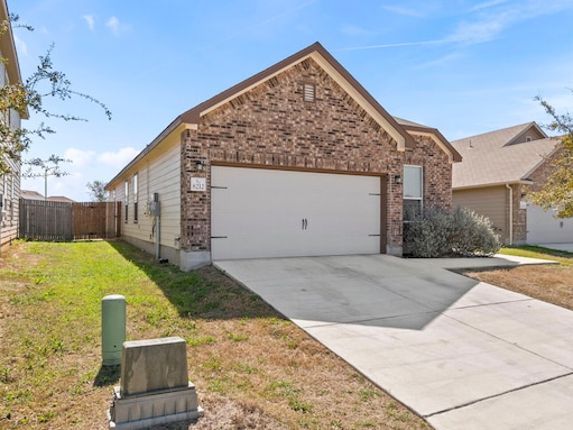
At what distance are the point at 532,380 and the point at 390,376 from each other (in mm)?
1458

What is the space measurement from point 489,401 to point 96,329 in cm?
470

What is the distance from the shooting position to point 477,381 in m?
3.97

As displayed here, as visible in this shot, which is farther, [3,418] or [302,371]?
[302,371]

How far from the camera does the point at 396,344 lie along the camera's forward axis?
4.90 metres

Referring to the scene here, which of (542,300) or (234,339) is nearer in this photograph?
(234,339)

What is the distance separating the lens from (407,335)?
521 cm

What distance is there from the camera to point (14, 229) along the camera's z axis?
55.5 ft

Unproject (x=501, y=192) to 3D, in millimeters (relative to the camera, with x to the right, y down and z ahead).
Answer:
(9962, -1039, 18465)

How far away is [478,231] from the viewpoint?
11.7 metres

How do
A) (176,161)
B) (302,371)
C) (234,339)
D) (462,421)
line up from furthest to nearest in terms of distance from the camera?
(176,161)
(234,339)
(302,371)
(462,421)

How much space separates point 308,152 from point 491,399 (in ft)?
24.9

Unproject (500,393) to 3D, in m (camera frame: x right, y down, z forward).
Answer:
(2.01, 1.67, 3.73)

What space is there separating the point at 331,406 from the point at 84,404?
209 centimetres

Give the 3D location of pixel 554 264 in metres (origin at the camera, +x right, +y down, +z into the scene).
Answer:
(7.51, 1.38, 11.10)

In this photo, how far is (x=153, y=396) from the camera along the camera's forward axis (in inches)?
124

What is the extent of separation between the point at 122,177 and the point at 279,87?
1270cm

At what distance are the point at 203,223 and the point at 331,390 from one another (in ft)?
20.4

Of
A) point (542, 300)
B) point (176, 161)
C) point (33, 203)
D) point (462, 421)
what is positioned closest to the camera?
point (462, 421)

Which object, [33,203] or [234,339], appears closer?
[234,339]

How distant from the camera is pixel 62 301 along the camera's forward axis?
6860 mm

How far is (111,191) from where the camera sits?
26.6 m

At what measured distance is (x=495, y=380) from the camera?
4.01m
